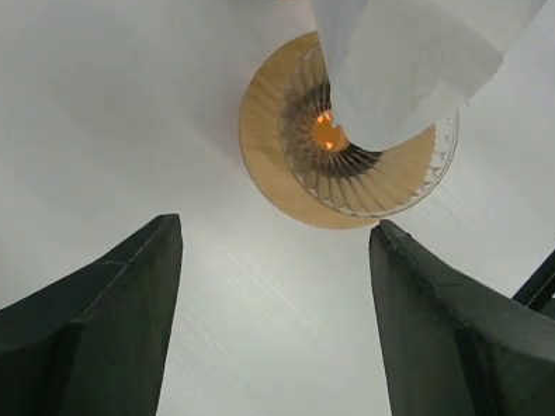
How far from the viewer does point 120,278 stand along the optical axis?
10.0cm

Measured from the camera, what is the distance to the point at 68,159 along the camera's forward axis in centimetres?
43.0

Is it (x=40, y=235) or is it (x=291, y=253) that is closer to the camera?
(x=40, y=235)

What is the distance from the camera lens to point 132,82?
43.4 cm

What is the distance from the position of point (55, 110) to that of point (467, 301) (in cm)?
40.3

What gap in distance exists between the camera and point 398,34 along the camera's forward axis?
7.84 inches

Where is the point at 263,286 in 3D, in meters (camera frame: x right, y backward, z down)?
(-0.012, -0.469, 0.065)

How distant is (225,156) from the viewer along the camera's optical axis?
45.4 centimetres

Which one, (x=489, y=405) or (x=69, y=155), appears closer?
(x=489, y=405)

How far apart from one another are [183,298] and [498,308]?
0.390m

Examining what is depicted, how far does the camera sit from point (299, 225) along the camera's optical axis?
0.471 meters

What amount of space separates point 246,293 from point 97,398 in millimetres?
384

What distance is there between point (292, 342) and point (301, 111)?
232mm

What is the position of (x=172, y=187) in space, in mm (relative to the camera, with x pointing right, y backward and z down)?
(-86, -448, -17)

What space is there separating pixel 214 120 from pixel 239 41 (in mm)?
69

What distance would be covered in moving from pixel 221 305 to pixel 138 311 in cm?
36.3

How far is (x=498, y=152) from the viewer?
0.499 meters

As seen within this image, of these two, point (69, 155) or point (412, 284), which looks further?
point (69, 155)

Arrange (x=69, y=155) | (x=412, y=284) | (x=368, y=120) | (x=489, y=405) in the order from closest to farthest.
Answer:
(x=489, y=405)
(x=412, y=284)
(x=368, y=120)
(x=69, y=155)

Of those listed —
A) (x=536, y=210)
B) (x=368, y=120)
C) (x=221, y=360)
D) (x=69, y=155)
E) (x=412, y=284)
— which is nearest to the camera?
(x=412, y=284)

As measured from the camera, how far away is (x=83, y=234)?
438mm

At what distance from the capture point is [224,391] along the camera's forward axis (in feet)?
1.545

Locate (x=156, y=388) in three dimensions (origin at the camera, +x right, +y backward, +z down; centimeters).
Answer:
(-2.7, -12.6, 4.1)
